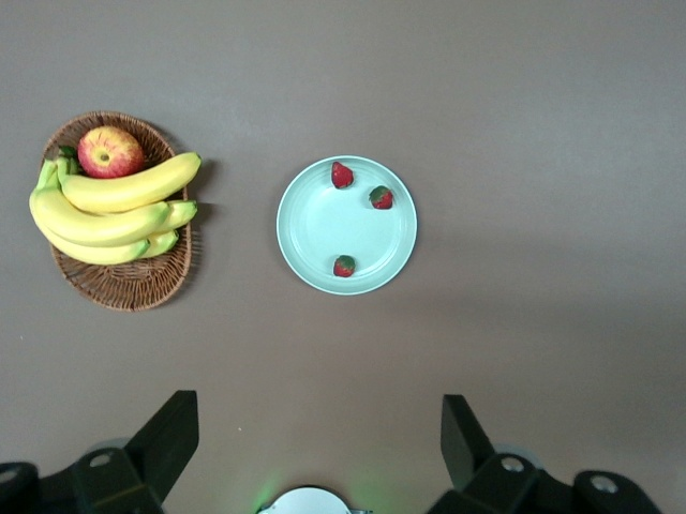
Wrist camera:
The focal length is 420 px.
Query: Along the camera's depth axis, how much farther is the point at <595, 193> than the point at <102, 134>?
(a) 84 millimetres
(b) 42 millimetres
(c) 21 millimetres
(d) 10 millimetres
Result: (a)
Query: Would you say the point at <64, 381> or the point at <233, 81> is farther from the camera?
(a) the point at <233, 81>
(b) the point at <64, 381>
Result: (b)
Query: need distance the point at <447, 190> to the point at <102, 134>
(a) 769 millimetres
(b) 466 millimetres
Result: (b)
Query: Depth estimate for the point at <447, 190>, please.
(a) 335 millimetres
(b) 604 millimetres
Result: (b)
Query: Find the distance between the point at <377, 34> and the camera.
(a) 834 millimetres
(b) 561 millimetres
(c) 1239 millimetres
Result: (b)
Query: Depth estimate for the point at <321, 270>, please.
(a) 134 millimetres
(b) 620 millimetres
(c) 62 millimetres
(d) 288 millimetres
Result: (b)
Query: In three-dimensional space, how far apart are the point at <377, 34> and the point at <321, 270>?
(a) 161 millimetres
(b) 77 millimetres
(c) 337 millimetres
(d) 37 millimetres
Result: (c)
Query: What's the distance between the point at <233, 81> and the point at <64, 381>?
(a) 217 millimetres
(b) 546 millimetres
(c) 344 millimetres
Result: (b)
